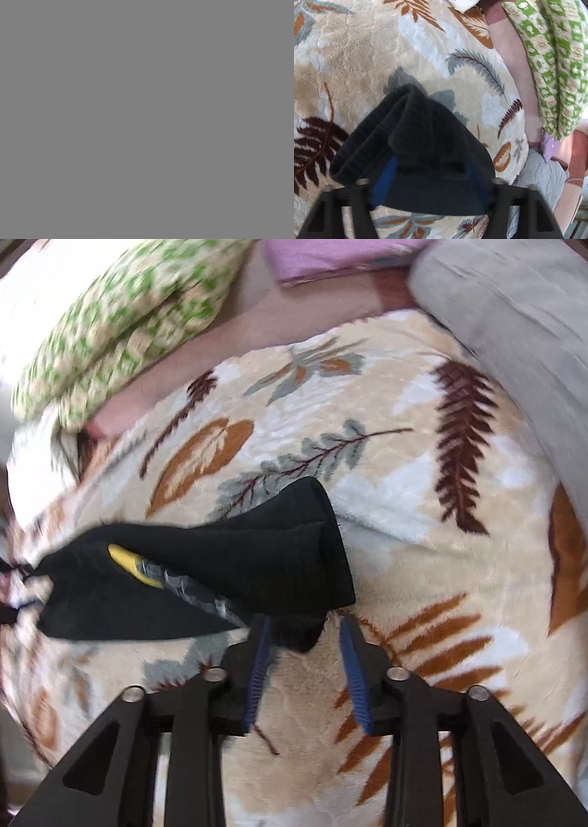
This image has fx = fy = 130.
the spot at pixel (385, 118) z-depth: 131 millimetres
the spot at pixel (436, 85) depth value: 187 millimetres
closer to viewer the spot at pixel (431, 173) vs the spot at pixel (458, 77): The spot at pixel (431, 173)
